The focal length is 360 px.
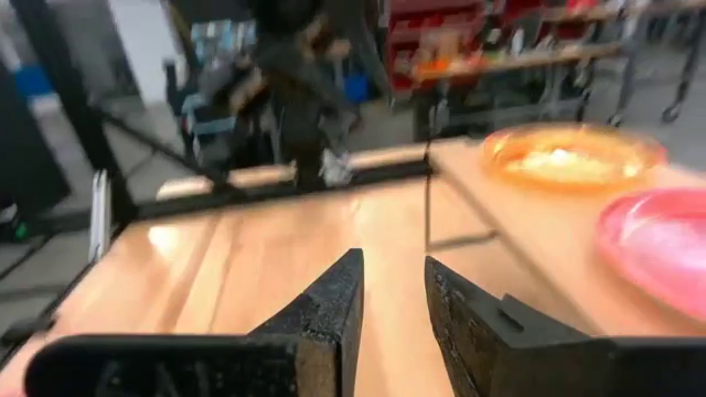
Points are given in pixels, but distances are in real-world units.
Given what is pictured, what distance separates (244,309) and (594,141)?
0.436 meters

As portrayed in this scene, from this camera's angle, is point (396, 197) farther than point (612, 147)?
Yes

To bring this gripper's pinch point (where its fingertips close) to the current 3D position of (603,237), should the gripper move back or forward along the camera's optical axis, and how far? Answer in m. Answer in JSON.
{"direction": "forward", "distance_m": 0.105}

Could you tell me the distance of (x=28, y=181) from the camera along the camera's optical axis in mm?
2622

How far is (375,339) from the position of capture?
0.373 metres

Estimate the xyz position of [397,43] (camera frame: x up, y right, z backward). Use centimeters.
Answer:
(162.9, 44.7, -369.3)

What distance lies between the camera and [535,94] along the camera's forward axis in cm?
343.1

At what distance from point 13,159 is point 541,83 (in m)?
4.385

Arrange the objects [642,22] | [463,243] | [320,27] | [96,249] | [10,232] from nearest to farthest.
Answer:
[320,27]
[463,243]
[96,249]
[10,232]
[642,22]

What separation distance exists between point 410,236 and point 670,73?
12.308ft

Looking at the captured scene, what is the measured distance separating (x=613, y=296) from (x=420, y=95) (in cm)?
292.1

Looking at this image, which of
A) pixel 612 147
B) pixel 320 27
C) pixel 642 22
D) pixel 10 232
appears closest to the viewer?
pixel 320 27

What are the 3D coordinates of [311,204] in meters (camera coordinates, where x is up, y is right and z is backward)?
(-0.008, -0.079, -0.659)

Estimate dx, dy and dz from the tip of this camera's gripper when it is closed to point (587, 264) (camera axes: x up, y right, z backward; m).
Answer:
(-0.021, 0.133, -0.108)

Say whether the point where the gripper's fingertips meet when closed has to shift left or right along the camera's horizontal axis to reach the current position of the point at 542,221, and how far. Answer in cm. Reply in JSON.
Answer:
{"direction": "right", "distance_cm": 12.9}

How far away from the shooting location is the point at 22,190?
2.566 meters

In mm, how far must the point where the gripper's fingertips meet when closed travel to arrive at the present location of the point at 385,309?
317

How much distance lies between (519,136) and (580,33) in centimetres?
365.5

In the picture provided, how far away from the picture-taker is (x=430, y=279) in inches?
3.80

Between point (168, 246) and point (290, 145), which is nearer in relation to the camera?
point (168, 246)

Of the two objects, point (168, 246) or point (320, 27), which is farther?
point (168, 246)

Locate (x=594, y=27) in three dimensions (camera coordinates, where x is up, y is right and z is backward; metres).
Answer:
(1.530, 2.113, -3.112)

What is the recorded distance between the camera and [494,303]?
2.75 inches

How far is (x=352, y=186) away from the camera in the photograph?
703mm

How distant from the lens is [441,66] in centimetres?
284.3

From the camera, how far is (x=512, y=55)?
9.643ft

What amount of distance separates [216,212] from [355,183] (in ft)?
0.889
